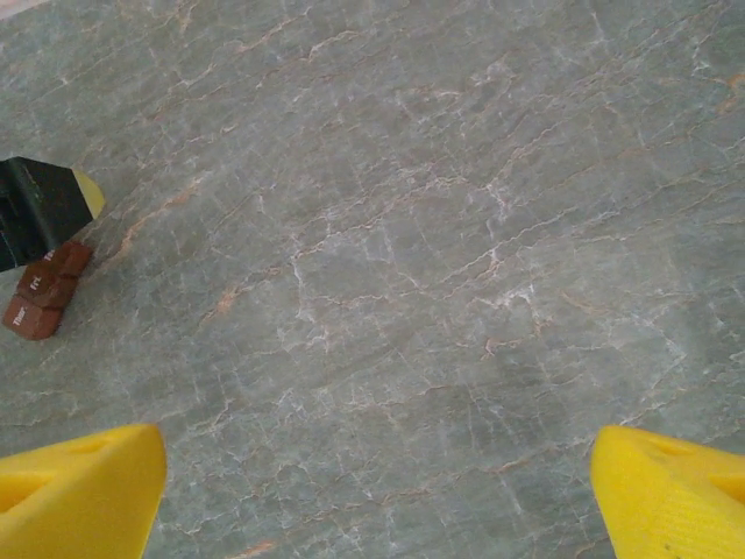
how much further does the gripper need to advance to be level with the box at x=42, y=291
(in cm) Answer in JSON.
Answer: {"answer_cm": 25.3}
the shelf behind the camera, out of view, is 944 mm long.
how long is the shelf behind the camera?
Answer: the shelf behind the camera is 944 mm long.
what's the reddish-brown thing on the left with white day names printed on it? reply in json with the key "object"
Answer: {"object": "weekly pill organizer"}
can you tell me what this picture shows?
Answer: a grey-green marbled surface seen between two yellow gripper fingertips, with a black object with a yellowish end and a brown item marked with days of the week at the left edge.
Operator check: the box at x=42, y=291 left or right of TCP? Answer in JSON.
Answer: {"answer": "left"}
